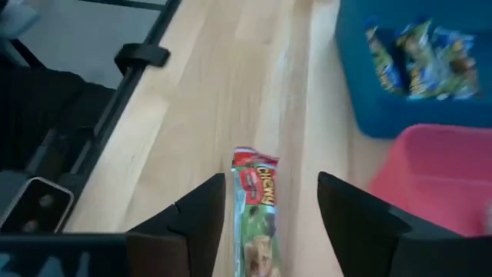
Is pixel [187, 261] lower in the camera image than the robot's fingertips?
Yes.
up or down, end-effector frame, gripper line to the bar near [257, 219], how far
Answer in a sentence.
Measured in the wrist cam image, the bar near [257, 219]'s vertical distance from the end effector's aim line is 6.4 centimetres down.
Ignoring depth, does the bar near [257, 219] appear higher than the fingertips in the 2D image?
No.
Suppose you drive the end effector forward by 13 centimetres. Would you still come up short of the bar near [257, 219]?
no
